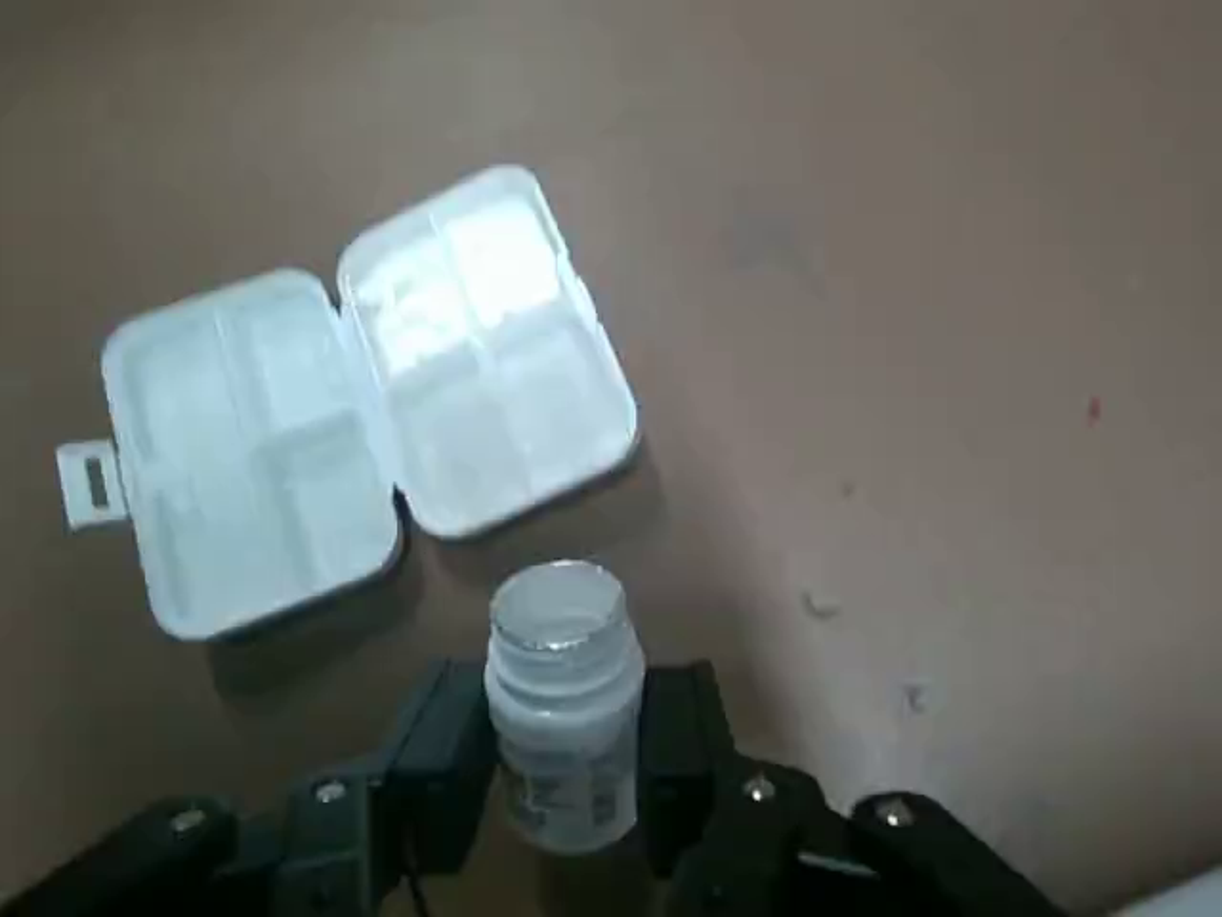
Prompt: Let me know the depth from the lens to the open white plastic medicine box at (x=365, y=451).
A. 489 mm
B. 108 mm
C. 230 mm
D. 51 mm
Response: C. 230 mm

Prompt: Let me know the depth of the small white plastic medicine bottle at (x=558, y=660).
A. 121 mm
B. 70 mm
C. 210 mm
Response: A. 121 mm

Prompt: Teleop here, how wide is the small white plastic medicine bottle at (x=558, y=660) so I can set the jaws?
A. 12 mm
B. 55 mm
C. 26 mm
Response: C. 26 mm

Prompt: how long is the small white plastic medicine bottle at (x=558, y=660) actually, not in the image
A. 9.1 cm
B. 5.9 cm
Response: B. 5.9 cm

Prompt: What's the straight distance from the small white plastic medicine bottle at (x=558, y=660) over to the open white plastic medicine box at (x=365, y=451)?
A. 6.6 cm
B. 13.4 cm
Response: B. 13.4 cm

